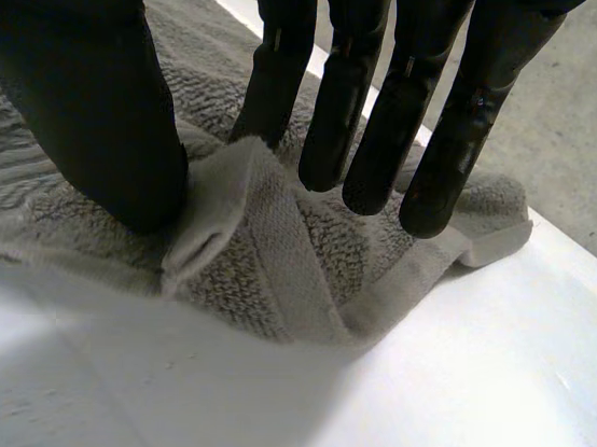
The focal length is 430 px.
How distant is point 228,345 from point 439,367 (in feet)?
0.287

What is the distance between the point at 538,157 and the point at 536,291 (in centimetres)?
29.3

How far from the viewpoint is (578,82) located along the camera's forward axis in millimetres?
481

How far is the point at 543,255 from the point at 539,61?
259mm

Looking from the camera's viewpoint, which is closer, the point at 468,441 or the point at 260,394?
the point at 260,394

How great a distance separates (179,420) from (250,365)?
0.027m

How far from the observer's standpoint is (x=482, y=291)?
23.8cm

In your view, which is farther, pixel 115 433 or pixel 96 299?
pixel 96 299

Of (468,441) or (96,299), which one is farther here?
(468,441)

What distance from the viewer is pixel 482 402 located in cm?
16.1

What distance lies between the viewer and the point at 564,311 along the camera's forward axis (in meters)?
0.283

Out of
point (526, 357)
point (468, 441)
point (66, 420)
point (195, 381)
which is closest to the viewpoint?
point (66, 420)

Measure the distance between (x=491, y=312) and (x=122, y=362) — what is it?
18.9cm

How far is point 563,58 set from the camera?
0.483 metres

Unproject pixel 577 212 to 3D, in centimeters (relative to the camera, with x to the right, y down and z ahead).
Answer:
(33.2, -1.3, 50.6)

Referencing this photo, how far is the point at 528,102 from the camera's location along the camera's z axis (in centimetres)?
51.0

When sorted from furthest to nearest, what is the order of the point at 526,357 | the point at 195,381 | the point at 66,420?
the point at 526,357
the point at 195,381
the point at 66,420

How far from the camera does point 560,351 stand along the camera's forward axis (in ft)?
0.761

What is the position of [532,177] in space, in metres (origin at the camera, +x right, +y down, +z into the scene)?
(0.288, -0.057, 0.523)

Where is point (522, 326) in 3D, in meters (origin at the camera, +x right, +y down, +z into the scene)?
(0.122, 0.056, 0.230)

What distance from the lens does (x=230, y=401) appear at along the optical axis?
4.31 inches

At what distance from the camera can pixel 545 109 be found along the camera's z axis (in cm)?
50.2

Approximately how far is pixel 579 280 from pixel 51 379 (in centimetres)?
40.9
